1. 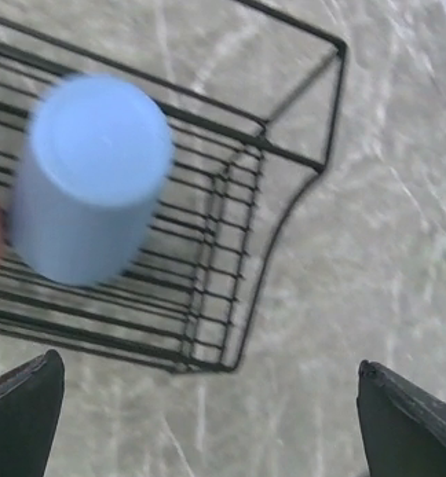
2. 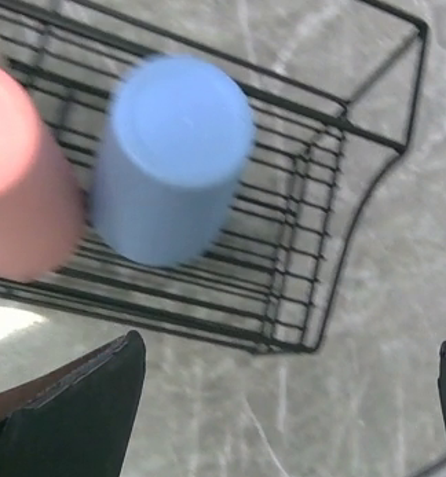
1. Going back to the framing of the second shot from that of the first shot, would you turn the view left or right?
left
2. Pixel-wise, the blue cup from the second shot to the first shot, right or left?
left
